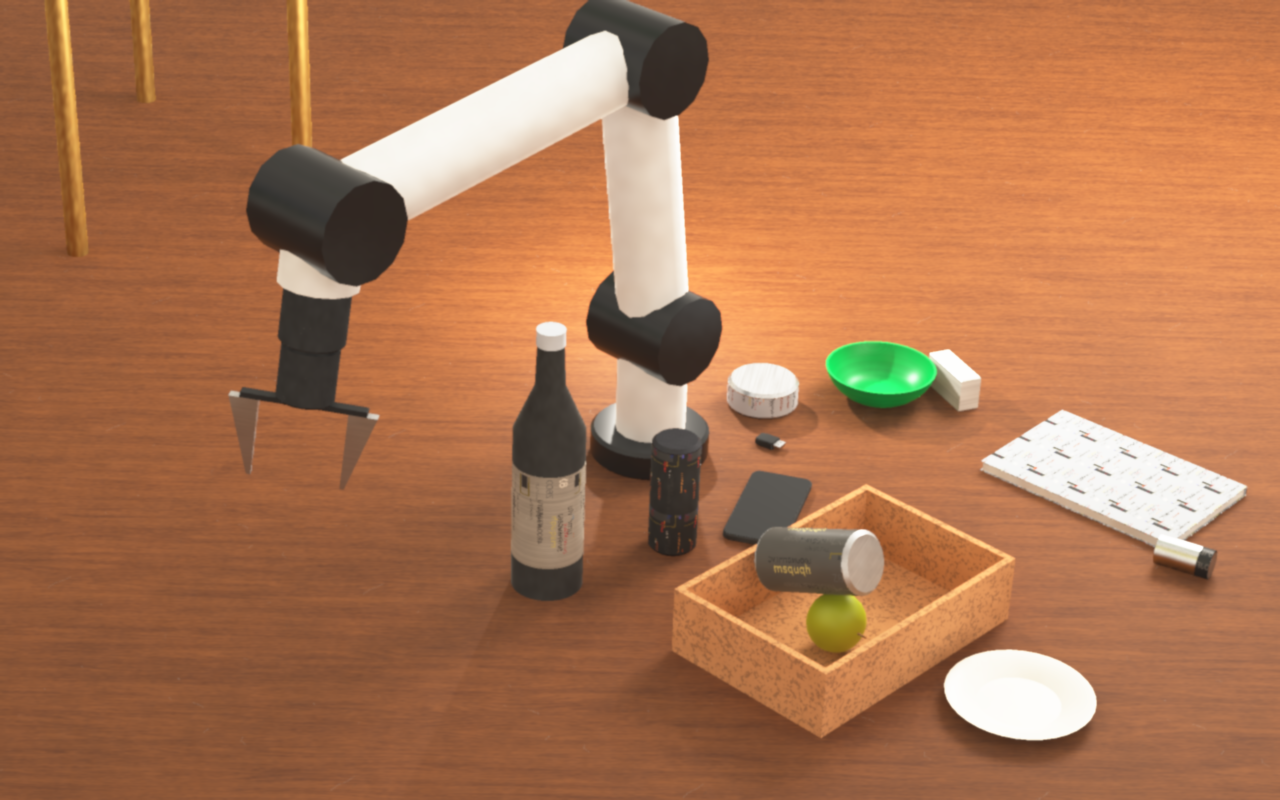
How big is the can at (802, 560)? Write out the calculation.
Actual size: about 13.3 cm
Edges: (754, 559), (883, 563)
Apparent size = sqrt((883 - 754)^2 + (563 - 559)^2) = 129 px
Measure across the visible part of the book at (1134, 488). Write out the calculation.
Actual size: about 25.4 cm
Edges: (1015, 439), (1211, 520)
Apparent size = sqrt((1211 - 1015)^2 + (520 - 439)^2) = 212 px
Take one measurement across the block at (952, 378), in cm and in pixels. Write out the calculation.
Actual size: about 8.3 cm
Edges: (929, 357), (977, 401)
Apparent size = sqrt((977 - 929)^2 + (401 - 357)^2) = 65 px
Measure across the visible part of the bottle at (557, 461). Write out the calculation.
Actual size: about 7.4 cm
Edges: (512, 461), (585, 461)
Apparent size = 585 - 512 = 73 px
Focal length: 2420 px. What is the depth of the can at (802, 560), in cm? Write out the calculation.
Distance = focal length * actual size / apparent size = 2420 * 13.3 / 129 = 249.5 cm
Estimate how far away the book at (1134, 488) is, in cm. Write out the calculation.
Distance = focal length * actual size / apparent size = 2420 * 25.4 / 212 = 289.9 cm
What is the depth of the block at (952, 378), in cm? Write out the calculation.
Distance = focal length * actual size / apparent size = 2420 * 8.3 / 65 = 309.0 cm
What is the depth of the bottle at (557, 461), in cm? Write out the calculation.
Distance = focal length * actual size / apparent size = 2420 * 7.4 / 73 = 245.3 cm
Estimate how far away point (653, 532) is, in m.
2.607
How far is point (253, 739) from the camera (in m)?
2.308
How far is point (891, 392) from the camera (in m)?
2.945
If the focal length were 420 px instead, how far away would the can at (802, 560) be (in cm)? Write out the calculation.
Distance = focal length * actual size / apparent size = 420 * 13.3 / 129 = 43.3 cm
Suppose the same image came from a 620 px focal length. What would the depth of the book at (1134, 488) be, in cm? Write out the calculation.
Distance = focal length * actual size / apparent size = 620 * 25.4 / 212 = 74.3 cm
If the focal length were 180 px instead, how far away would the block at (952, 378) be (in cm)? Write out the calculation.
Distance = focal length * actual size / apparent size = 180 * 8.3 / 65 = 23.0 cm
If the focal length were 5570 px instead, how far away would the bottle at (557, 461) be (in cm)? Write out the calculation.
Distance = focal length * actual size / apparent size = 5570 * 7.4 / 73 = 564.6 cm
